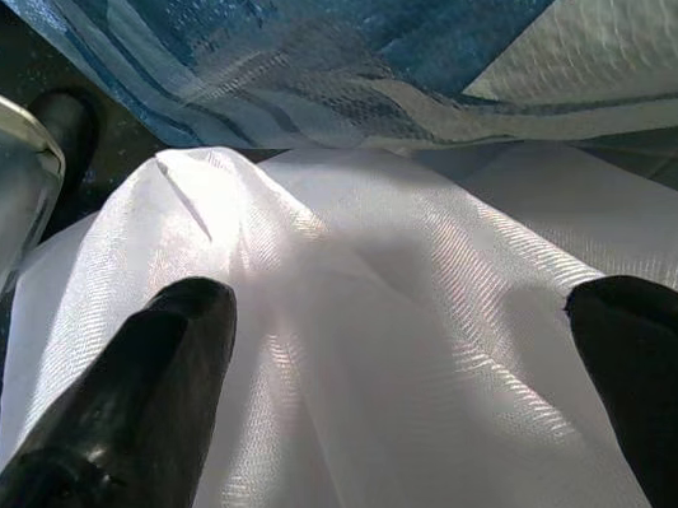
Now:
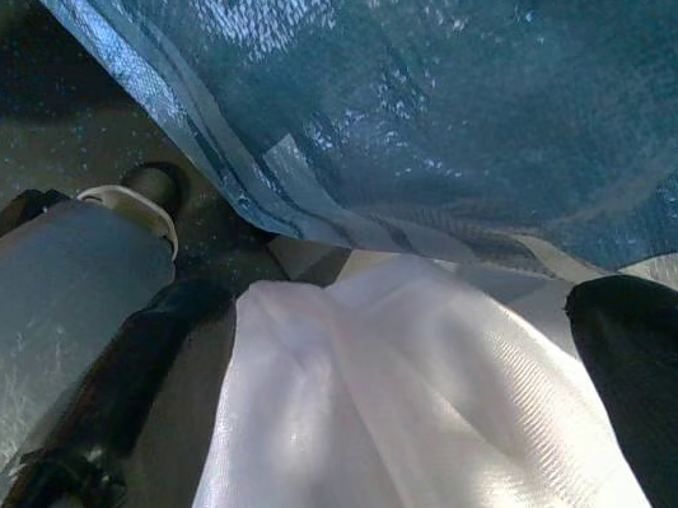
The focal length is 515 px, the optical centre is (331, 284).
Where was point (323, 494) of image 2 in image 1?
hidden
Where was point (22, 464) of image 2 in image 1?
on the gripper
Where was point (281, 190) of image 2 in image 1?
[145, 73]
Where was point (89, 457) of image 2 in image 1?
on the gripper
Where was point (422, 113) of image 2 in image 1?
out of view
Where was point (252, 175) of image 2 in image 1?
[112, 58]
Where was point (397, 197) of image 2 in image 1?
[243, 50]
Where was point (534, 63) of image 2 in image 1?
out of view
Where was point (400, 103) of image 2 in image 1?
out of view
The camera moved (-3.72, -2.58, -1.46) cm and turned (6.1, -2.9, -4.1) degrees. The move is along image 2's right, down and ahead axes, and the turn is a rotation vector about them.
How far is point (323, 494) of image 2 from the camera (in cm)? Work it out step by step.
Match in image 1: hidden, so can't triangulate
Depth by eye ≈ 12.4 cm
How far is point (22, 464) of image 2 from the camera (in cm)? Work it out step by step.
Match in image 1: it moves with the camera, so can't triangulate
Depth by eye ≈ 5.5 cm
